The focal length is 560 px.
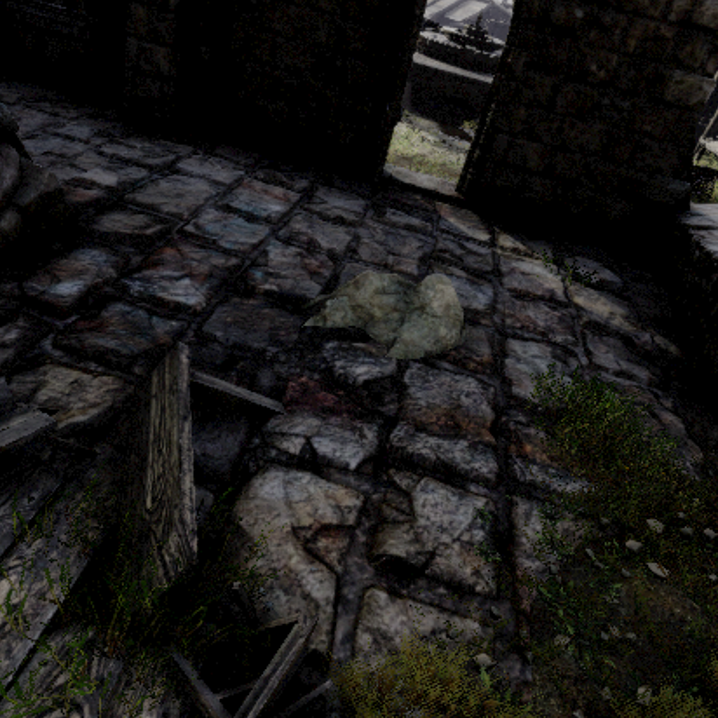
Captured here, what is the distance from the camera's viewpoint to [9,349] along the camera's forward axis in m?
4.27

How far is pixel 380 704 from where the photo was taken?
3.00 metres

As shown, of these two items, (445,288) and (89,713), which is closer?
(89,713)

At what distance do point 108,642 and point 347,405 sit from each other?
8.18 ft

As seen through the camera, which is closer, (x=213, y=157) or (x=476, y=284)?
(x=476, y=284)

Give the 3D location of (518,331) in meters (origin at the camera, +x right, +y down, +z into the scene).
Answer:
(1.76, -0.32, 6.21)

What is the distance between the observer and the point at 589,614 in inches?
140

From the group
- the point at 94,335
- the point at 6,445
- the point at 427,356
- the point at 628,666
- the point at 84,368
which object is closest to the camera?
the point at 6,445

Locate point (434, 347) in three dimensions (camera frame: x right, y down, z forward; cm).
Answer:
(74, -13, 549)

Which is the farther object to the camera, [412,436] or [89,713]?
[412,436]

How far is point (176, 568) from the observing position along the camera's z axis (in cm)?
276

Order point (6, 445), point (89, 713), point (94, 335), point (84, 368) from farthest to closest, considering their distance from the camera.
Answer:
point (94, 335) > point (84, 368) > point (6, 445) > point (89, 713)

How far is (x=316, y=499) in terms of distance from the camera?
389 cm

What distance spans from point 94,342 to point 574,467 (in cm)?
407

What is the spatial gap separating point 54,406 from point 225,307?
1.81 meters

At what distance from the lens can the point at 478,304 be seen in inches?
256

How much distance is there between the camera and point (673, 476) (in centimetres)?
484

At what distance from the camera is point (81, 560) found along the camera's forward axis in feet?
9.91

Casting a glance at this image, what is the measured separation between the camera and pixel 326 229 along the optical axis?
717 centimetres

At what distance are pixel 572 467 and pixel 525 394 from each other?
908 mm

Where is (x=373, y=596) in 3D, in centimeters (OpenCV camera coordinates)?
(8, 139, 346)

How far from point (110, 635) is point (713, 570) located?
3811mm

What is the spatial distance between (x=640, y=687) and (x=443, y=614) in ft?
3.54
